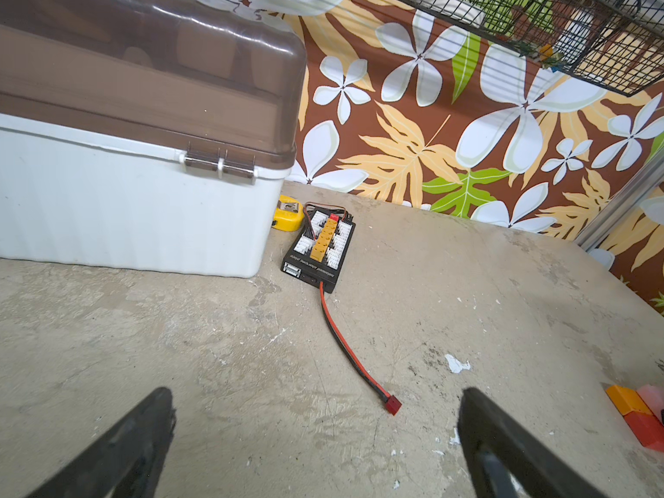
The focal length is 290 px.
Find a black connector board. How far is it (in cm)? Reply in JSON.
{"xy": [316, 272], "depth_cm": 33.8}
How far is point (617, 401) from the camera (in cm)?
33.7
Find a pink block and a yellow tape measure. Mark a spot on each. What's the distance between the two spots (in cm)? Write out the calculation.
Pink block: pixel (659, 398), depth ~ 32.8 cm
Yellow tape measure: pixel (287, 219), depth ~ 39.7 cm
Difference in the image plane ~ 47.0 cm
Depth difference = 39.7 - 32.8 = 6.9 cm
Straight-line distance = sqrt(difference in the image plane**2 + depth difference**2) = sqrt(47.0**2 + 6.9**2) = 47.5 cm
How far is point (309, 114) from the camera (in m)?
0.502
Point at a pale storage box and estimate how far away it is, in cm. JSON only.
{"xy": [100, 111], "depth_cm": 19.3}
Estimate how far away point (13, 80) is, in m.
0.177
